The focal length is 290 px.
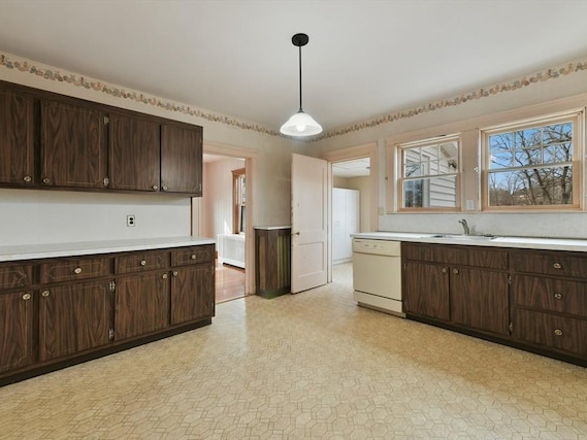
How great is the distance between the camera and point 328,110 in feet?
12.7

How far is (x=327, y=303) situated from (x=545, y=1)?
335 cm

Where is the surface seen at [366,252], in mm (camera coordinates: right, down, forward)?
(887, 407, 3620)

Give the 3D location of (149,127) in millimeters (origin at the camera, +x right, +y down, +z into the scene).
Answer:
(-1437, -918, 2845)

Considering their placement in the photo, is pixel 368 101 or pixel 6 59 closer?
pixel 6 59

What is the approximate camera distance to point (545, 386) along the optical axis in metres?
2.05

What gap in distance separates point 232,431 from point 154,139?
2.58 meters

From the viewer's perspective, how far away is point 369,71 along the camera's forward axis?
9.26 ft

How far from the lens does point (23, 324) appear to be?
197 cm

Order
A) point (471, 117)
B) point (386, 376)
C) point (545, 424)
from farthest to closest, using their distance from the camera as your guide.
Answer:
point (471, 117)
point (386, 376)
point (545, 424)

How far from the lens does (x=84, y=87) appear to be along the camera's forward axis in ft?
9.05

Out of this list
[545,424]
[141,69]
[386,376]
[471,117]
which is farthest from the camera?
[471,117]

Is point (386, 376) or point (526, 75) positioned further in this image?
point (526, 75)

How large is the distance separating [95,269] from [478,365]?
10.2 ft

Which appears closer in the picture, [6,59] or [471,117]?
[6,59]

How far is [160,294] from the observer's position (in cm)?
267

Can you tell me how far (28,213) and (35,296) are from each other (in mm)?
855

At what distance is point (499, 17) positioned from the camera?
2.09 m

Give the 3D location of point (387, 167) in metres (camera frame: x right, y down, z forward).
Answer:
(1.25, -0.70, 3.98)

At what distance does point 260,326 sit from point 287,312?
0.49 metres

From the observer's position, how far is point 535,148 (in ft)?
9.96

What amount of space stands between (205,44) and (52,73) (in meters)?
1.51

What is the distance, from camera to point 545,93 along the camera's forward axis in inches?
113
